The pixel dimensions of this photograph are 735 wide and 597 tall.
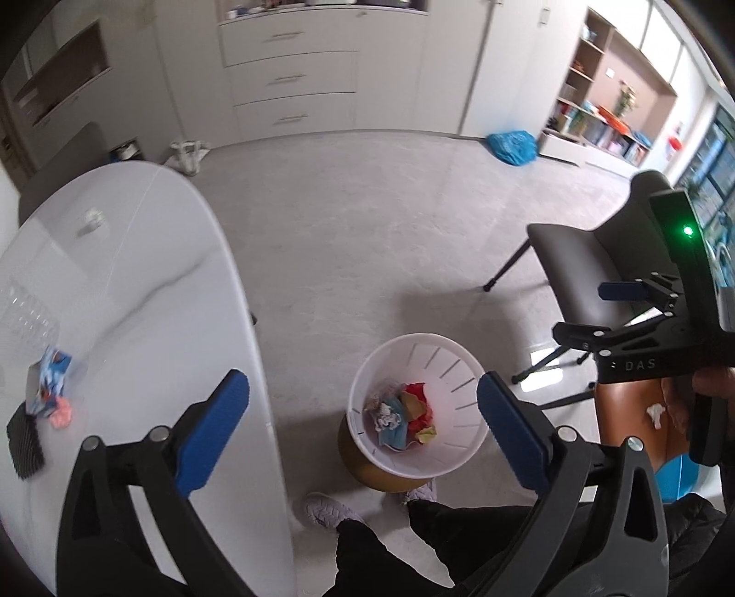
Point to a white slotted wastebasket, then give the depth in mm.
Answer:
(416, 409), 597 mm

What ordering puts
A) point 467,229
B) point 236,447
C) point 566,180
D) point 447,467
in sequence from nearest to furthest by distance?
1. point 236,447
2. point 447,467
3. point 467,229
4. point 566,180

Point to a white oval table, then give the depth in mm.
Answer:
(138, 285), 264 mm

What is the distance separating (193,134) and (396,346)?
196.4 cm

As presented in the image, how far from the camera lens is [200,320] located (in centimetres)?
25.0

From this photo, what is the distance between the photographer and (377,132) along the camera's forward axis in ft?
5.810

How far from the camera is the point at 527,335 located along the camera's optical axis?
1078 mm

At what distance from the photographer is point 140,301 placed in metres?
0.254

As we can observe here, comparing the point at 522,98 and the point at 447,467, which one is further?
the point at 522,98

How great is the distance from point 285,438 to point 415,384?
0.518m

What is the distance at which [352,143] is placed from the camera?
5.498 ft

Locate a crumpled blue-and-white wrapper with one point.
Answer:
(48, 381)

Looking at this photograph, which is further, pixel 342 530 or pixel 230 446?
pixel 342 530

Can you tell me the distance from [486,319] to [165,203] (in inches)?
45.22

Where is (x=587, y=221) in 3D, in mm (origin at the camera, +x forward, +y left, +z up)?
(1536, -1666, 574)

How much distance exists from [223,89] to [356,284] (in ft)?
4.897

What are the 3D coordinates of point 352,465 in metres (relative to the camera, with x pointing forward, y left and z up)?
(0.595, 0.025, -0.399)

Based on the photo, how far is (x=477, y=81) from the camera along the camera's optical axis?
1.351 meters

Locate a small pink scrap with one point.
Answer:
(62, 417)

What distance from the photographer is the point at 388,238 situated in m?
1.284

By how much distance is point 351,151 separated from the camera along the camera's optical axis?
1.622 metres
